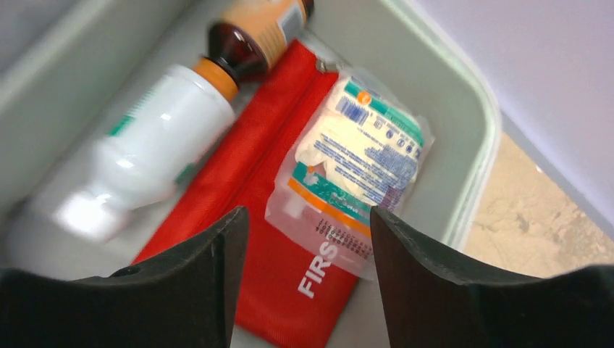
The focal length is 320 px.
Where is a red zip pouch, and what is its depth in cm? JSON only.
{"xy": [290, 318], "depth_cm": 20.1}
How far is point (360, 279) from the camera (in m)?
0.23
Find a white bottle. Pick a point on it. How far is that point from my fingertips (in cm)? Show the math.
Where the fingertips would meet: at (309, 211), depth ≈ 15.0 cm
White bottle: at (167, 132), depth ≈ 16.6 cm
Forward = object depth − fingertip depth = 16.6 − 15.0 = 1.6 cm
Right of the fingertips ≈ -7.5 cm
Down from the fingertips ≈ -4.0 cm
Total distance = √(forward² + right² + down²) = √(1.6² + (-7.5)² + (-4.0)²) = 8.6 cm
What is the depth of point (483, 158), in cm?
20.6
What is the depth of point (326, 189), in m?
0.22
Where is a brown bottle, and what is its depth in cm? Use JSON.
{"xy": [258, 25], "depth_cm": 18.7}
